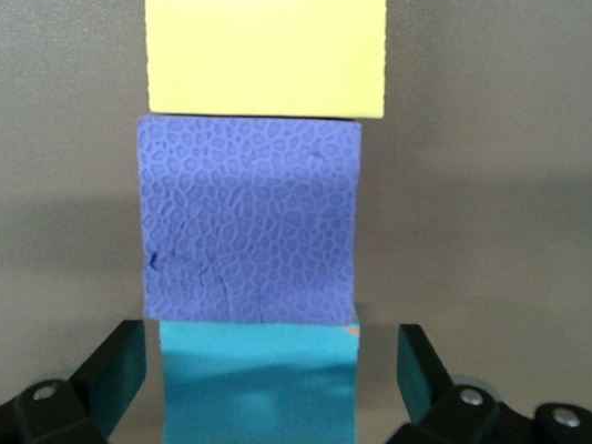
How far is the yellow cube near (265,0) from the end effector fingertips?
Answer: 12.1 centimeters
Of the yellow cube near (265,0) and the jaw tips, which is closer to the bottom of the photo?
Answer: the jaw tips
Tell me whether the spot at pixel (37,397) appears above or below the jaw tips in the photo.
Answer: below
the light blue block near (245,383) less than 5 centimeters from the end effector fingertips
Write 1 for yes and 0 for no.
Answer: 1
